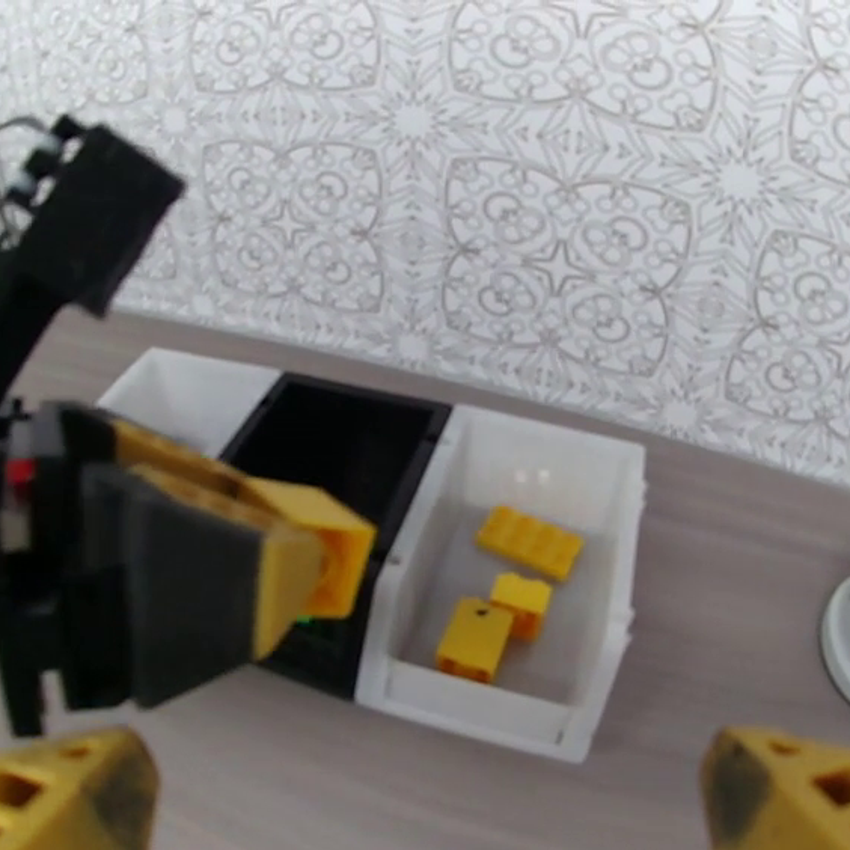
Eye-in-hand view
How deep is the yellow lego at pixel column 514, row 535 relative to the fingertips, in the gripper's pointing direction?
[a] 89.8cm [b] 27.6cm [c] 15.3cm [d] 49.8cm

[b]

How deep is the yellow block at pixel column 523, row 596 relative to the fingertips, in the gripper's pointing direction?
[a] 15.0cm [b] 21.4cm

[b]

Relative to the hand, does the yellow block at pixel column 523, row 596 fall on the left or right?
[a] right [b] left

[a]

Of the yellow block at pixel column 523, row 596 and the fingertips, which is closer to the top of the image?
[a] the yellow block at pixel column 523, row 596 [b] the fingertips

[a]

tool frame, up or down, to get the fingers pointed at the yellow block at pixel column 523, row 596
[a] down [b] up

[a]

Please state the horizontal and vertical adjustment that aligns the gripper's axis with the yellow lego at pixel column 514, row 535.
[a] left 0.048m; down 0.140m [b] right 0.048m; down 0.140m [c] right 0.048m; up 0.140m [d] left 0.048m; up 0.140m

[b]

